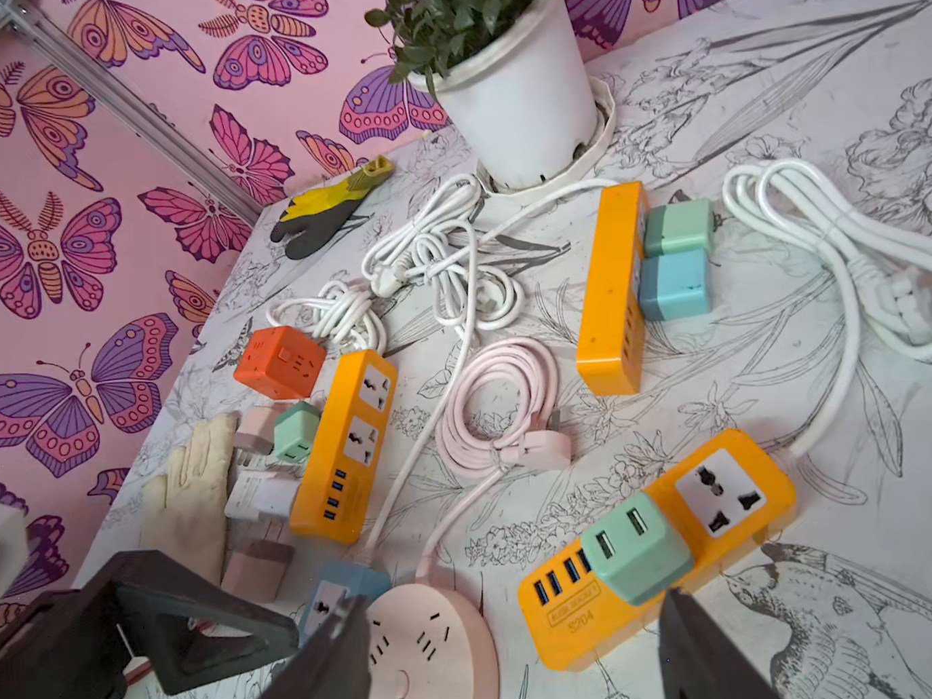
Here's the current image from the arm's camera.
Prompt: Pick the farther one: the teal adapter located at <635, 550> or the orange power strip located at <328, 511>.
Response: the orange power strip

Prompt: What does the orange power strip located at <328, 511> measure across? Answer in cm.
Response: around 5.6 centimeters

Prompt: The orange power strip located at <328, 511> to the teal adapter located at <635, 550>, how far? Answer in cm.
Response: around 26.2 centimeters

